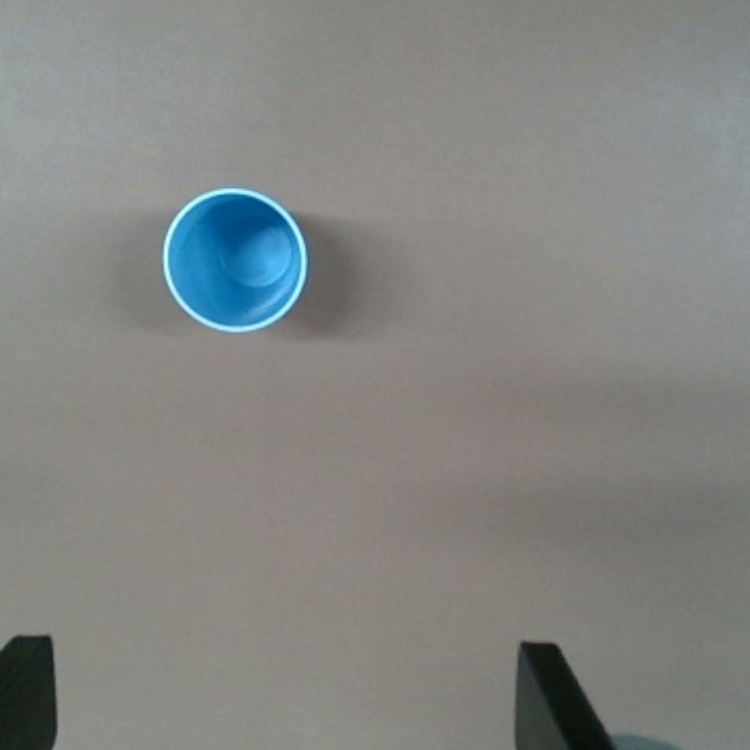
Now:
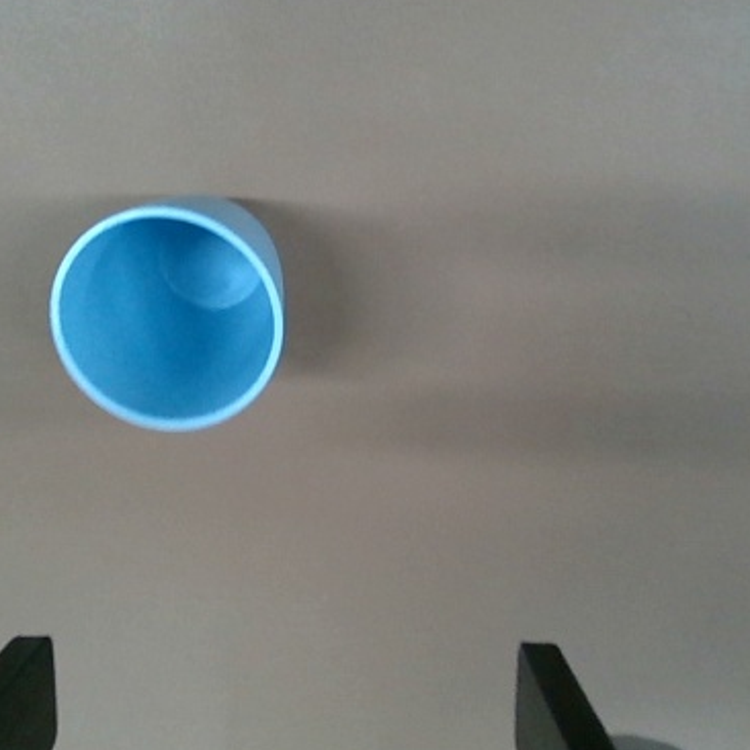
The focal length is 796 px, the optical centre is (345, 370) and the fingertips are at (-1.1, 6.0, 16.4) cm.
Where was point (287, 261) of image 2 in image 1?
[317, 257]
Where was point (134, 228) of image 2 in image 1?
[215, 211]
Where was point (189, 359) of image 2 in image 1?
[237, 305]
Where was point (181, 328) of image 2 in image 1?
[232, 293]
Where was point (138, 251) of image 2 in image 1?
[208, 237]
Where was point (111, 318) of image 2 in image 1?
[192, 273]
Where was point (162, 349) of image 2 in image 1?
[221, 298]
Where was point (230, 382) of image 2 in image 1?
[267, 310]
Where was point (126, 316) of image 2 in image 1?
[200, 276]
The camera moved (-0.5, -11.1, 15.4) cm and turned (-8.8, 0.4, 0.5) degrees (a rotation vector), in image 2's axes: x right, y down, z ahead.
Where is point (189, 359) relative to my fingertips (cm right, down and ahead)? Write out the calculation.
Same point in image 1: (237, 305)
Lens distortion: small
Without the rotation = (237, 305) rotated by (8.8, -0.4, -0.5) degrees = (227, 180)
Disparity in y = 180 - 359 = -179 px
Pixels from centre = 180 - 370 = -190 px
Depth = (focal length * move down - pixels from centre * move ahead) / disparity = (796 * (-11.1) - (-190) * 15.4) / (-179) = (-8835.6 - (-2926)) / (-179) = -5909.6 / (-179) = 33.0 cm
Right of the camera = (x - centre x) * depth / focal length = (189 - 345) * 33.0 / 796 = -6.5 cm
Down from the camera = (y - centre y) * depth / focal length = (359 - 370) * 33.0 / 796 = -0.5 cm
From the fingertips = (right, down, depth) - fingertips = (-6.5, -0.5, 33.0) - (-1.1, 6.0, 16.4) = (-5.4, -6.5, 16.6) cm
If I closed now, would that point be between the fingertips? no
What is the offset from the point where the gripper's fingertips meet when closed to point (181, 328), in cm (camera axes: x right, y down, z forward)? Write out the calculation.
Same point in image 1: (232, 293)
Lens distortion: small
Without the rotation = (232, 293) rotated by (8.8, -0.4, -0.5) degrees = (222, 168)
Disparity in y = 168 - 328 = -160 px
Pixels from centre = 168 - 370 = -202 px
Depth = (focal length * move down - pixels from centre * move ahead) / disparity = (796 * (-11.1) - (-202) * 15.4) / (-160) = (-8835.6 - (-3110.8)) / (-160) = -5724.8 / (-160) = 35.8 cm
Right of the camera = (x - centre x) * depth / focal length = (181 - 345) * 35.8 / 796 = -7.4 cm
Down from the camera = (y - centre y) * depth / focal length = (328 - 370) * 35.8 / 796 = -1.9 cm
From the fingertips = (right, down, depth) - fingertips = (-7.4, -1.9, 35.8) - (-1.1, 6.0, 16.4) = (-6.3, -7.9, 19.4) cm
If I closed now, would that point be between the fingertips? no
